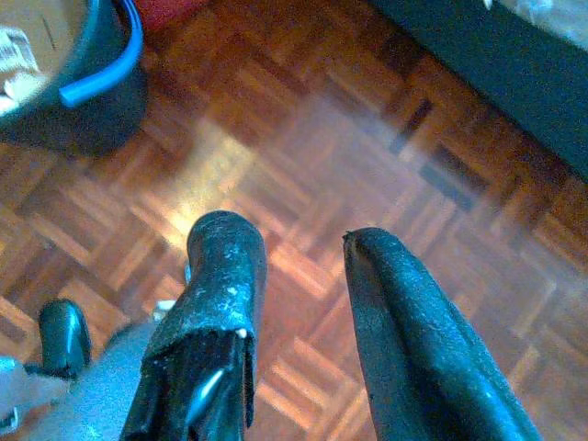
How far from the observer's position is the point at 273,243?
26.78 inches

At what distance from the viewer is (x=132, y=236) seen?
65.9 centimetres

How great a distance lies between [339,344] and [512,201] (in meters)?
0.439

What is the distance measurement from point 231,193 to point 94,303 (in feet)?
1.033

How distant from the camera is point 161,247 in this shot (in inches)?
26.19

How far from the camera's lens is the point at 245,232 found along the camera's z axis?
0.085 metres

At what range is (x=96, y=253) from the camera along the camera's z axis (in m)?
0.657

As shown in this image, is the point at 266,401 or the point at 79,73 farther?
the point at 266,401

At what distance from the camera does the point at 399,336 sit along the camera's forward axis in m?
0.060

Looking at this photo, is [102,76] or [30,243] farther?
[30,243]

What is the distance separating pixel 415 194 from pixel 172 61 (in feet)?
1.706

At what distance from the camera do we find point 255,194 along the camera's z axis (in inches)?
26.72

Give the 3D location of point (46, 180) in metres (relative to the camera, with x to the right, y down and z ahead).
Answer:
(-0.428, -0.067, 0.652)

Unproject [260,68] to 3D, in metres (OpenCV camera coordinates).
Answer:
(-0.051, -0.279, 0.682)

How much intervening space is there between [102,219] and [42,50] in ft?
0.933

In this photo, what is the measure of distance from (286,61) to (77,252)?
517mm

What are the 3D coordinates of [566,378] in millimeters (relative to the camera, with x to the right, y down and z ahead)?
(550, 315, 711)

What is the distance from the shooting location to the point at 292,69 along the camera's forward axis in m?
0.685

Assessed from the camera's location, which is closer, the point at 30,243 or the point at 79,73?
the point at 79,73

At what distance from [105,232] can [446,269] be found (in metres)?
0.636

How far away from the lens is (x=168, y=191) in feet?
2.176
